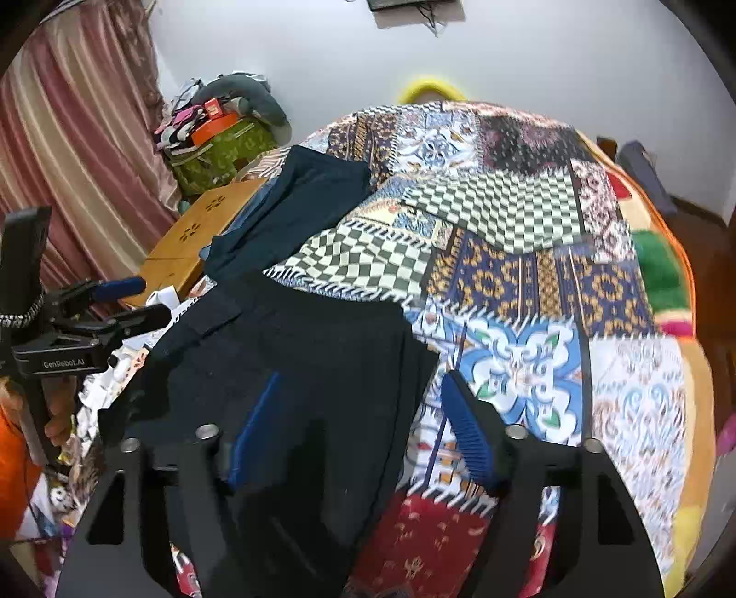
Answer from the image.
I need to know which of the spot at (277, 254) and the spot at (214, 173) is farther from the camera.
the spot at (214, 173)
From the camera, how far is the spot at (566, 292)? Round it.
25 centimetres
Please tell me whether the spot at (488, 152) or the spot at (409, 222) is farther from the camera.
the spot at (488, 152)
What's the camera depth reading for the spot at (183, 446)? Round it.
6 centimetres
For this image, determine the depth of the spot at (144, 129). Round it.
119 centimetres
